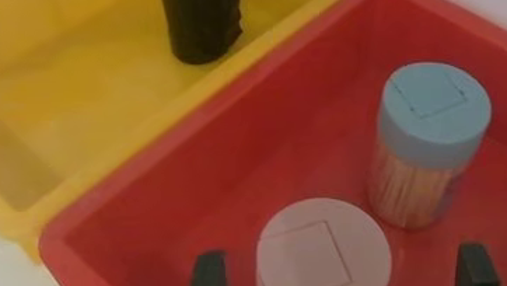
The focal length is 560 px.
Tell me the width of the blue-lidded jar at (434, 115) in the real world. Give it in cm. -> 4.4 centimeters
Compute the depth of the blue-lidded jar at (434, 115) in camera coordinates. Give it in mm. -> 246 millimeters
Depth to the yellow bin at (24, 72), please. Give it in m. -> 0.358 meters
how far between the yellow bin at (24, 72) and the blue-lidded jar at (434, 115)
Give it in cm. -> 27.0 centimeters
